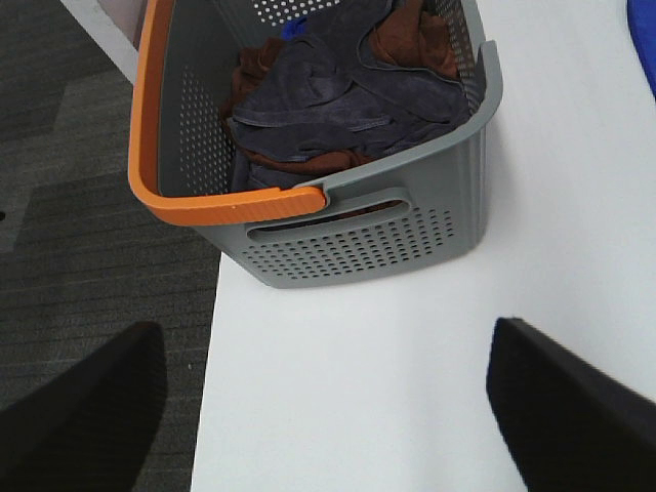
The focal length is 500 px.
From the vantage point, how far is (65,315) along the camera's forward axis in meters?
1.49

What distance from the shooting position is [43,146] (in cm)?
184.4

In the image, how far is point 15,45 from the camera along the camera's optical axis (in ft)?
7.20

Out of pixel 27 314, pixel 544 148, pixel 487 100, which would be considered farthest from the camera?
pixel 27 314

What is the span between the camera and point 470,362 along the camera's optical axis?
41.9 centimetres

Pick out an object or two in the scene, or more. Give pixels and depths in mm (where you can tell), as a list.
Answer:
- towel [648,13]
- grey perforated basket [359,236]: 386 mm

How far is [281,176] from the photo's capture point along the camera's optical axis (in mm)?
485

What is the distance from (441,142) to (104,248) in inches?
56.87

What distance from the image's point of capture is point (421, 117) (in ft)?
1.66

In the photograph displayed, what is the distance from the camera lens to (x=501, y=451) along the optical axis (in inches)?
15.02

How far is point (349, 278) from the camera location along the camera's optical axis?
0.46 m

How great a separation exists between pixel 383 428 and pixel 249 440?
118mm

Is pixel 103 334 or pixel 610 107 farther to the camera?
pixel 103 334

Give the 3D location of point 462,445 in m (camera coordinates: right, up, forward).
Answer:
(0.105, -0.170, 0.391)

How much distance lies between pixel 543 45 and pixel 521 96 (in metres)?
0.07

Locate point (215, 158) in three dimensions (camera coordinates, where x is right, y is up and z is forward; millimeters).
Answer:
(-108, 64, 496)

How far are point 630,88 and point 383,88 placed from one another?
0.24 meters

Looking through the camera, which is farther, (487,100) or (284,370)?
(284,370)
